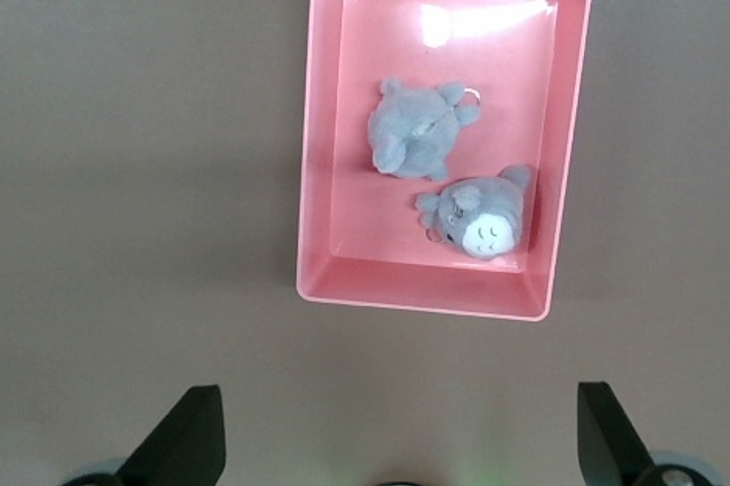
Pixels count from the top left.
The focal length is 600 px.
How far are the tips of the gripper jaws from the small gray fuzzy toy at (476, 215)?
41.9 cm.
